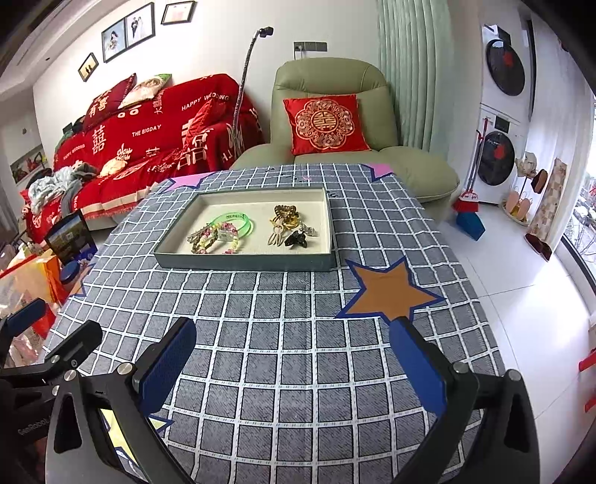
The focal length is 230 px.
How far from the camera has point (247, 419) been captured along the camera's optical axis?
185 millimetres

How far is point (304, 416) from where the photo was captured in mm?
186

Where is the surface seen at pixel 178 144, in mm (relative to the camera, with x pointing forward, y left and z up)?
(1432, 852, 832)

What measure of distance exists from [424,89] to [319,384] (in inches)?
54.60

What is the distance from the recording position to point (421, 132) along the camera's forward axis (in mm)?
1014

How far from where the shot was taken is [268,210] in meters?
0.465

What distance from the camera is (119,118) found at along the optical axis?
51.03 inches

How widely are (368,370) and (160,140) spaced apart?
1.928 metres

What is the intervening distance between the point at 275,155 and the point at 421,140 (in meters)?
0.846

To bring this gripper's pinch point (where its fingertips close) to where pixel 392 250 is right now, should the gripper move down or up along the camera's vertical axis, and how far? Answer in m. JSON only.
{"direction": "up", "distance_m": 0.044}

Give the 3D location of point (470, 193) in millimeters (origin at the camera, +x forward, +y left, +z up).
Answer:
(1185, -1238, 426)

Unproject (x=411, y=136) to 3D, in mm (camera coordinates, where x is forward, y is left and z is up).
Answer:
(1121, -728, 719)

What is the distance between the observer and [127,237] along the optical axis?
1.465 feet

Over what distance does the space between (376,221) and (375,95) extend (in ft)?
3.890

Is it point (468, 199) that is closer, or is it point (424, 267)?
point (424, 267)

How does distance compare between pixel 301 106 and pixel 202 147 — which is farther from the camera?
pixel 301 106

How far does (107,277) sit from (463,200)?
179.8cm

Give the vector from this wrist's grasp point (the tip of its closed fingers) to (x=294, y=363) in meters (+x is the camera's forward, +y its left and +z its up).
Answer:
(0.103, -0.001, -0.084)

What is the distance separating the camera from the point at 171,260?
34.1cm

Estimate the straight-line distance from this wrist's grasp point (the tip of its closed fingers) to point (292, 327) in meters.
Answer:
0.148

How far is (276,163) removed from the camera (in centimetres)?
91.3

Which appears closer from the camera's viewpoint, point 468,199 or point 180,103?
point 468,199

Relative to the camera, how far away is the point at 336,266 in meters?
0.338

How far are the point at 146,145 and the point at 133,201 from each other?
0.675 m

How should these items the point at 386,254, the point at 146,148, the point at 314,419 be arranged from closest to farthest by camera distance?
the point at 314,419, the point at 386,254, the point at 146,148

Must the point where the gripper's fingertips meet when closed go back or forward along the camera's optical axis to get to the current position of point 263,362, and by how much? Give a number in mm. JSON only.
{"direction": "forward", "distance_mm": 106}

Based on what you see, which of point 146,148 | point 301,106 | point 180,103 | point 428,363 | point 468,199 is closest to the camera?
point 428,363
